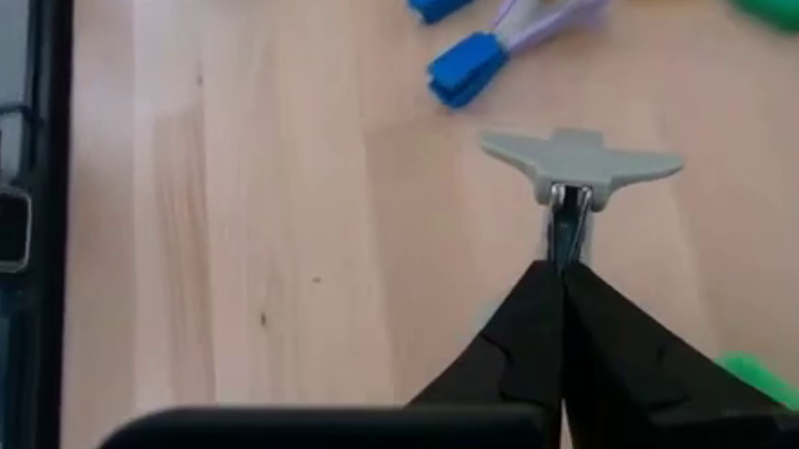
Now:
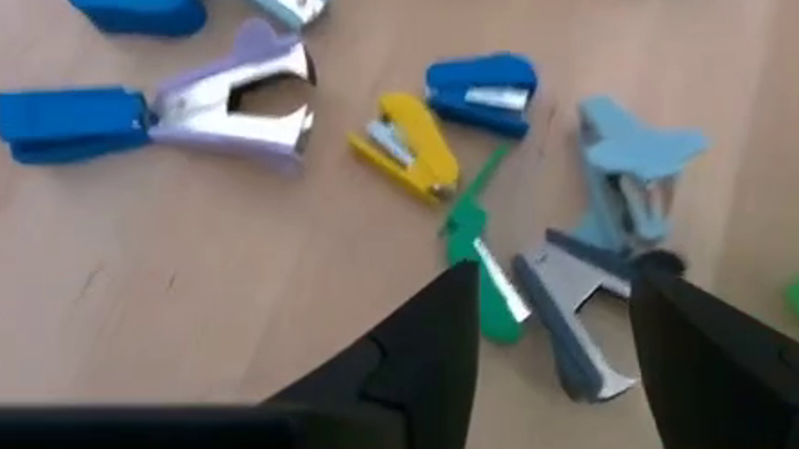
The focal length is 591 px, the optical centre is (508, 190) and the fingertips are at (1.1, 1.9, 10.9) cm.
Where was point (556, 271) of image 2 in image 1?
out of view
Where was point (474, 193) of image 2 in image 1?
out of view
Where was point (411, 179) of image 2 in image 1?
out of view
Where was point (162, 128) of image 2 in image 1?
[512, 42]
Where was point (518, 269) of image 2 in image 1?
out of view
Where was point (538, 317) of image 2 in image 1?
out of view
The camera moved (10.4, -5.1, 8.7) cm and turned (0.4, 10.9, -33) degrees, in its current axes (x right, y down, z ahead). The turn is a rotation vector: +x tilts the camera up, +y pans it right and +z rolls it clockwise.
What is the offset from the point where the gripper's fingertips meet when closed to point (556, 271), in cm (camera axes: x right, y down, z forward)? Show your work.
Match in image 1: out of view, so can't triangulate
Depth by eye: about 19.1 cm
Right of the camera = (x - centre x) * depth / focal length = (556 - 508) * 19.1 / 591 = 1.6 cm
Down from the camera = (y - centre y) * depth / focal length = (271 - 190) * 19.1 / 591 = 2.6 cm
Offset = (right, down, depth) - fingertips = (1.6, 2.6, 19.1) - (1.1, 1.9, 10.9) = (0.5, 0.7, 8.2) cm
Would closing now pinch that exact spot? no
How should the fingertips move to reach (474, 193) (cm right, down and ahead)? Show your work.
Match in image 1: out of view, so can't triangulate
Depth by eye: about 20.3 cm
Right of the camera = (x - centre x) * depth / focal length = (474 - 508) * 20.3 / 591 = -1.2 cm
Down from the camera = (y - centre y) * depth / focal length = (193 - 190) * 20.3 / 591 = 0.1 cm
Offset = (right, down, depth) - fingertips = (-1.2, 0.1, 20.3) - (1.1, 1.9, 10.9) = (-2.3, -1.8, 9.4) cm
Would closing now pinch that exact spot? no
